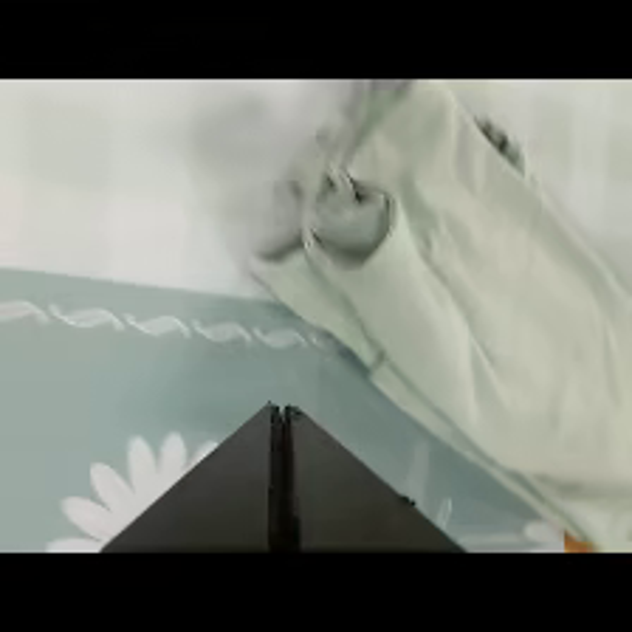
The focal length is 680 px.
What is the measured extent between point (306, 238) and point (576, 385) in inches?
9.35

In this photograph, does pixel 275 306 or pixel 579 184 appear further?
pixel 579 184

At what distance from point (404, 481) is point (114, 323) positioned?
199 mm

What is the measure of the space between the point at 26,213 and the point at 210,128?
0.101m

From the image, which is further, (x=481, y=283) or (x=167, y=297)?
(x=481, y=283)

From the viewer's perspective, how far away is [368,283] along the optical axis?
1.297 ft

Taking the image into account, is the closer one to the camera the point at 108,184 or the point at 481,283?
the point at 108,184

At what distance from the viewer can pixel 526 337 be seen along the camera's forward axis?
1.494 feet

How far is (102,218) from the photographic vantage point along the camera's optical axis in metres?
0.323

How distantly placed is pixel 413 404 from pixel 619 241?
21.6cm

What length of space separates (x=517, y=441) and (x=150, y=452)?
0.250 metres

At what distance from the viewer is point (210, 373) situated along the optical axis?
1.151 ft

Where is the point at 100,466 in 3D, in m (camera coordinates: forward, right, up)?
(0.325, -0.093, -0.067)

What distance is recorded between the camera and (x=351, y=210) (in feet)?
1.272

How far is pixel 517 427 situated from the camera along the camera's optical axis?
1.486 feet

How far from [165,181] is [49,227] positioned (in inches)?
2.38

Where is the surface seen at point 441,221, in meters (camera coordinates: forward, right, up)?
(0.419, 0.091, 0.065)

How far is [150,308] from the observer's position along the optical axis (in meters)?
0.336

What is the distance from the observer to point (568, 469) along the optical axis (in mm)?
477

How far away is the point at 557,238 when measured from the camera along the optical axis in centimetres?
46.6

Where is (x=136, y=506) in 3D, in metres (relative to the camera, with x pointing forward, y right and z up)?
(0.334, -0.078, -0.089)
